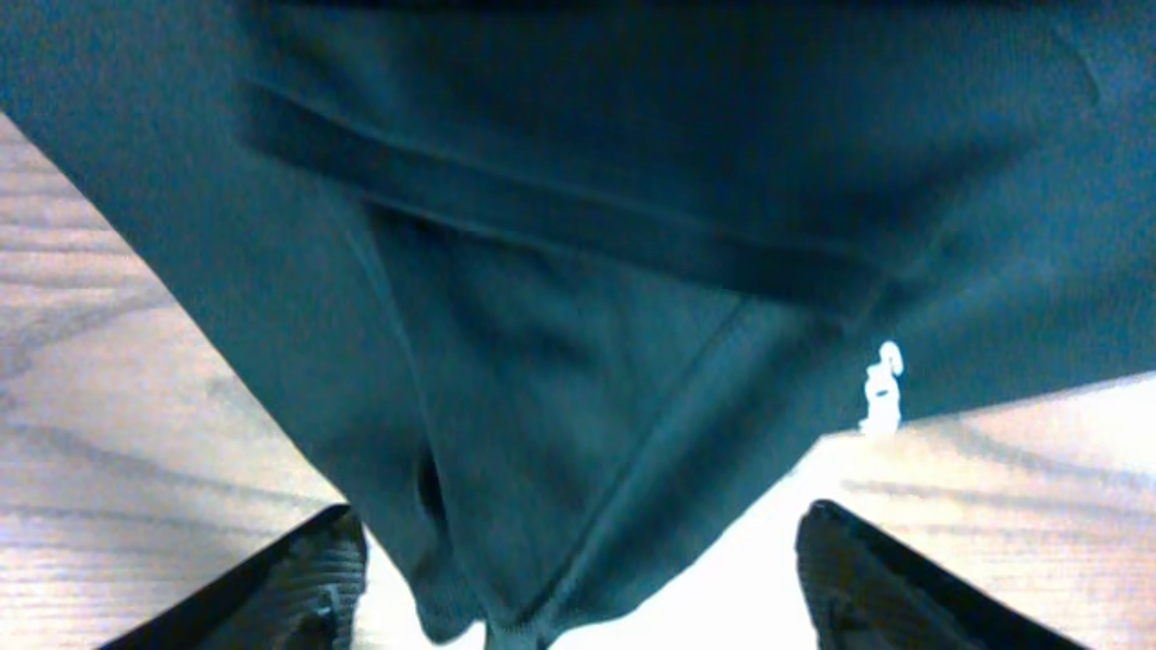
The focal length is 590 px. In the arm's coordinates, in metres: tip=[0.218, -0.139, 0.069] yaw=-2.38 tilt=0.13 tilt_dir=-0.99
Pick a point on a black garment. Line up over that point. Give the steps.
Black garment: at (551, 313)
Where the gripper would land: (574, 362)
Offset right in the image ≈ -0.006 m
Offset up in the image ≈ 0.014 m
Image right, in the arm's axes = (cos(yaw), sin(yaw)) = (cos(-2.38), sin(-2.38)) = (-0.724, -0.690)
Image up, in the arm's axes = (-sin(yaw), cos(yaw)) = (0.690, -0.724)
Move = offset right * image right + offset up * image up = -0.006 * (-0.724, -0.690) + 0.014 * (0.690, -0.724) = (0.014, -0.006) m
New position = tip + move = (0.218, -0.139) + (0.014, -0.006) = (0.232, -0.145) m
Distance to move = sqrt(0.014^2 + (-0.006)^2) = 0.015 m
Already lined up (within 0.02 m)? 0.015 < 0.02, so yes
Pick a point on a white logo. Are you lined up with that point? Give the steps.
White logo: at (880, 389)
Where the gripper would land: (574, 362)
Offset right in the image ≈ 0.090 m
Offset up in the image ≈ -0.010 m
Image right, in the arm's axes = (cos(yaw), sin(yaw)) = (cos(-2.38), sin(-2.38)) = (-0.724, -0.690)
Image up, in the arm's axes = (-sin(yaw), cos(yaw)) = (0.690, -0.724)
Move = offset right * image right + offset up * image up = 0.090 * (-0.724, -0.690) + (-0.010) * (0.690, -0.724) = (-0.072, -0.055) m
New position = tip + move = (0.218, -0.139) + (-0.072, -0.055) = (0.146, -0.194) m
Distance to move = sqrt((-0.072)^2 + (-0.055)^2) = 0.091 m
Lined up (within 0.02 m)? 0.091 >= 0.02, so no
